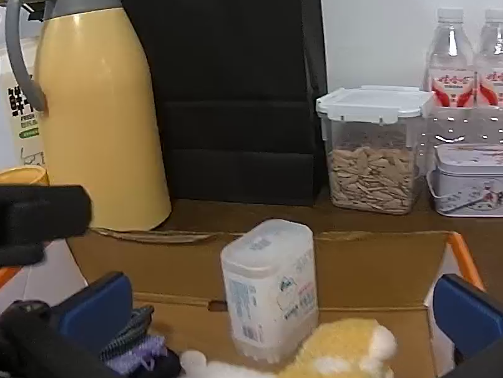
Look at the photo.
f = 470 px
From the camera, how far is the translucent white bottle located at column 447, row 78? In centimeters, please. Around 53.0 centimeters.
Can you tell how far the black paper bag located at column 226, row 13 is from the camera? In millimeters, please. The camera is 514 millimeters from the black paper bag located at column 226, row 13.
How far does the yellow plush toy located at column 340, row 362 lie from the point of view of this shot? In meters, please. Maybe 0.225 meters.
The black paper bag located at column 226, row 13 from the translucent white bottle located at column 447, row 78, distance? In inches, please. Roughly 10.8 inches in a straight line.
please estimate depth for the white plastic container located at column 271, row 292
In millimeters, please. Looks like 280 millimeters.
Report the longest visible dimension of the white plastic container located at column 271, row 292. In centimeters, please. 9.8 centimeters end to end.
